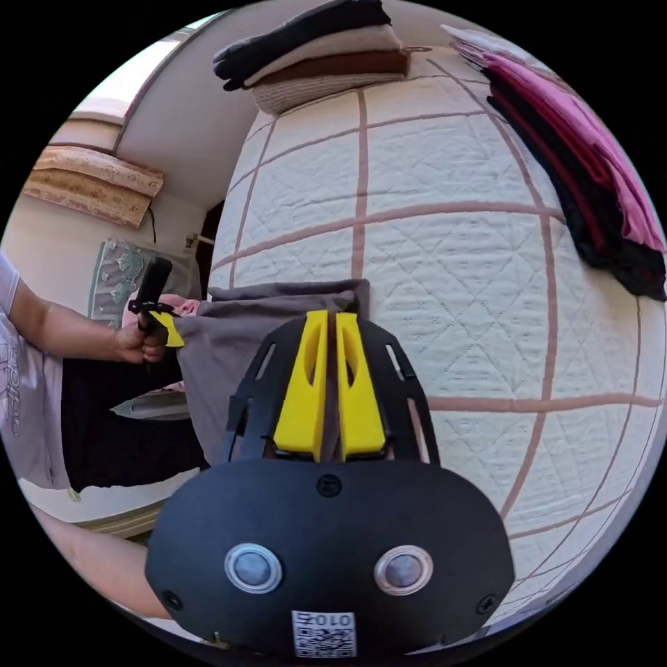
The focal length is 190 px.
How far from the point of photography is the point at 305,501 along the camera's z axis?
0.042m

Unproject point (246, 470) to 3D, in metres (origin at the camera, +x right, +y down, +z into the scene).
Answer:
(-0.026, 0.039, 0.047)

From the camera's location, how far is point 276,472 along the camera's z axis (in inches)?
1.88

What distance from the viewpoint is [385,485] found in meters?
0.045

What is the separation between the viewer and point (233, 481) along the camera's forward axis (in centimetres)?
4.4

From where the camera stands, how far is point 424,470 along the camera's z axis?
47 mm

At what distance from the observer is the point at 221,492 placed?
41 mm

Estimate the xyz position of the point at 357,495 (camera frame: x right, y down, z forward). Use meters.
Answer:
(0.006, 0.042, 0.043)

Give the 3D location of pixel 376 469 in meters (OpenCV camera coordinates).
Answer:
(0.012, 0.037, 0.049)

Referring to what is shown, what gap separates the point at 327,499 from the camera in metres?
0.043

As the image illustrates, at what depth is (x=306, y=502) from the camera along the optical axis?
42mm

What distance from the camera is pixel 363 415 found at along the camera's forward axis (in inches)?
2.73
